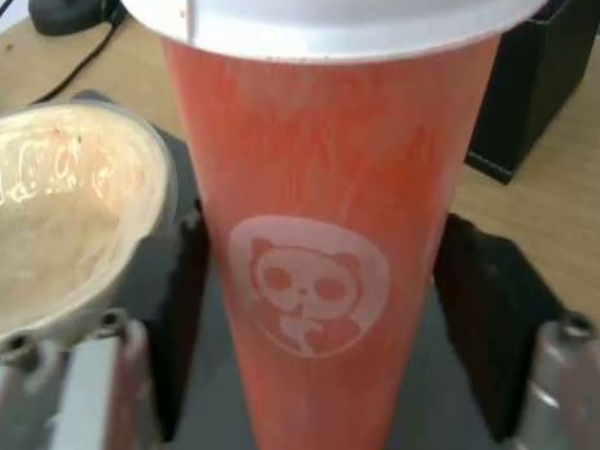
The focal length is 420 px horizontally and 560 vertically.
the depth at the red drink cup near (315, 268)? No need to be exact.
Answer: ~95 mm
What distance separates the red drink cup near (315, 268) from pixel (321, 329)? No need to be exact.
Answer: ~17 mm
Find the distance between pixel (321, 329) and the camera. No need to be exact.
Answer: ~107 mm
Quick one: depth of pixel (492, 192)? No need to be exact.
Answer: ~272 mm
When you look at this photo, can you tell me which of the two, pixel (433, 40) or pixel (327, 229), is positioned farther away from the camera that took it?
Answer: Pixel (327, 229)
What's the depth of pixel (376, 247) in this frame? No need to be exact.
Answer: ~94 mm
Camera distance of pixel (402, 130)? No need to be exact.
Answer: ~78 mm
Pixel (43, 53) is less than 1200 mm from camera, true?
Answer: Yes
